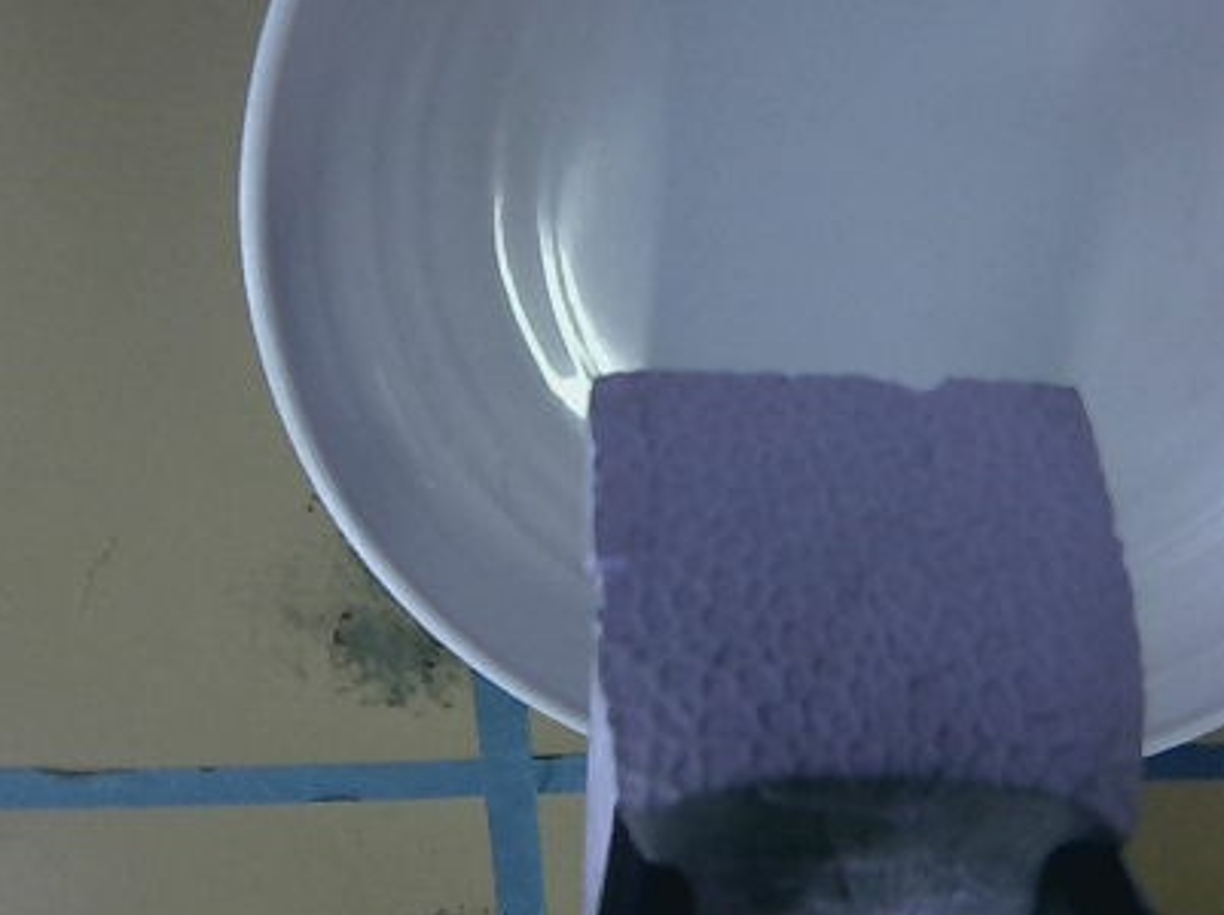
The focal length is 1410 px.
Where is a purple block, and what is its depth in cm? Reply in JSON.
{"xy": [865, 577], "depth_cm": 14.8}
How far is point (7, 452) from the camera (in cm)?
23.8
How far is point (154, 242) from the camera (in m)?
0.221
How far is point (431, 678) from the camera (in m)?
0.266
